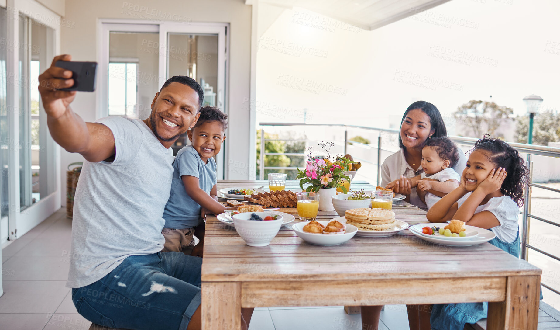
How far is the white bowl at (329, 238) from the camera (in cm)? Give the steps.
Opposite edges: (292, 227), (357, 231)
Actual size ~ 18.7 cm
Apparent size = sqrt((357 - 292)**2 + (231 - 227)**2) = 65 px
Focal length ~ 420 px
Depth = focal length * actual size / apparent size = 420 * 18.7 / 65 = 120.8 cm
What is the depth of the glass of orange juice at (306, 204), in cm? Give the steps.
Opposite edges: (308, 192), (308, 220)
Actual size ~ 10.2 cm
Apparent size = 220 - 192 = 28 px
Depth = focal length * actual size / apparent size = 420 * 10.2 / 28 = 153.0 cm
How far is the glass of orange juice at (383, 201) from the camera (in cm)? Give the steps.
Opposite edges: (370, 194), (394, 194)
Actual size ~ 8.7 cm
Apparent size = 394 - 370 = 24 px
Depth = focal length * actual size / apparent size = 420 * 8.7 / 24 = 152.2 cm
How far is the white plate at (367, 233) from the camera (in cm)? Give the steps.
Opposite edges: (334, 219), (408, 224)
Actual size ~ 23.7 cm
Apparent size = sqrt((408 - 334)**2 + (224 - 219)**2) = 74 px
Depth = focal length * actual size / apparent size = 420 * 23.7 / 74 = 134.5 cm
